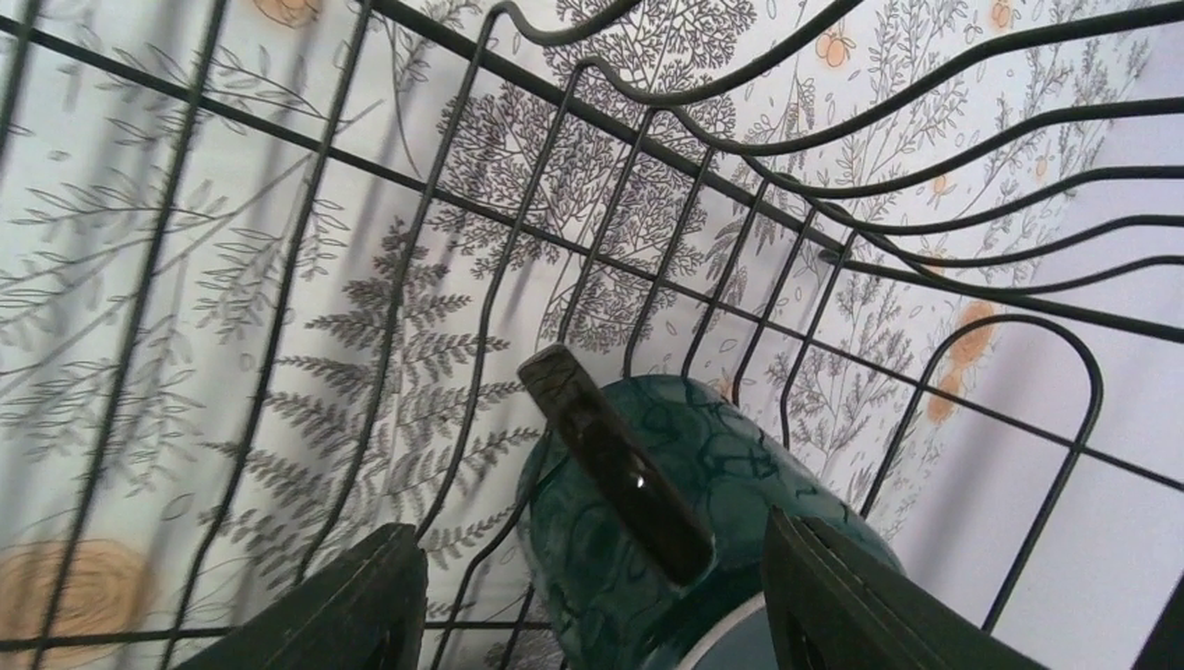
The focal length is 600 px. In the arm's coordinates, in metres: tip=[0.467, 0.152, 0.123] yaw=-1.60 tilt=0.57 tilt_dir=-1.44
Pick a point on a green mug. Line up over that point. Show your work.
Green mug: at (655, 480)
Where the gripper would land: (416, 342)
Gap right in the picture ~ 0.024 m
Gap up in the picture ~ -0.005 m
Picture right, in the arm's axes = (cos(yaw), sin(yaw)) = (cos(-1.60), sin(-1.60)) = (-0.029, -1.000)
Picture up, in the arm's axes = (-sin(yaw), cos(yaw)) = (1.000, -0.029)
Move = gap right * picture right + gap up * picture up = 0.024 * (-0.029, -1.000) + (-0.005) * (1.000, -0.029) = (-0.006, -0.024) m
Target = tip + move = (0.467, 0.152) + (-0.006, -0.024) = (0.461, 0.128) m
Length of the move = sqrt((-0.006)**2 + (-0.024)**2) = 0.025 m
Lined up already (within 0.02 m)? 0.025 >= 0.02, so no
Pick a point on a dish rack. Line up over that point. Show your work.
Dish rack: at (568, 103)
Where the gripper would land: (416, 342)
Gap right in the picture ~ 0.044 m
Gap up in the picture ~ 0.069 m
Picture right, in the arm's axes = (cos(yaw), sin(yaw)) = (cos(-1.60), sin(-1.60)) = (-0.029, -1.000)
Picture up, in the arm's axes = (-sin(yaw), cos(yaw)) = (1.000, -0.029)
Move = gap right * picture right + gap up * picture up = 0.044 * (-0.029, -1.000) + 0.069 * (1.000, -0.029) = (0.068, -0.046) m
Target = tip + move = (0.467, 0.152) + (0.068, -0.046) = (0.535, 0.106) m
Length of the move = sqrt(0.068**2 + (-0.046)**2) = 0.082 m
Lined up already (within 0.02 m)? 0.082 >= 0.02, so no
